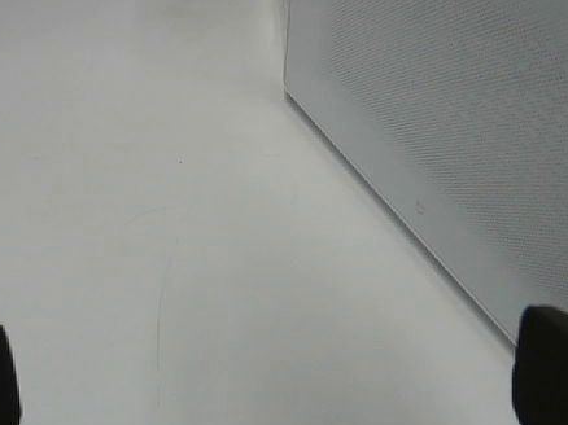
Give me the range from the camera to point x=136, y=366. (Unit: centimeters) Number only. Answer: 38.4
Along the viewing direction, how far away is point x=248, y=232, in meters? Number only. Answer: 0.455
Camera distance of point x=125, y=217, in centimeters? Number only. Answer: 46.0
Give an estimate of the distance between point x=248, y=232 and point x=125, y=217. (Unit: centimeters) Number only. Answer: 9.0
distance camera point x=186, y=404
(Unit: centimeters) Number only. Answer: 36.9
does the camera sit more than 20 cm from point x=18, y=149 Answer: Yes.
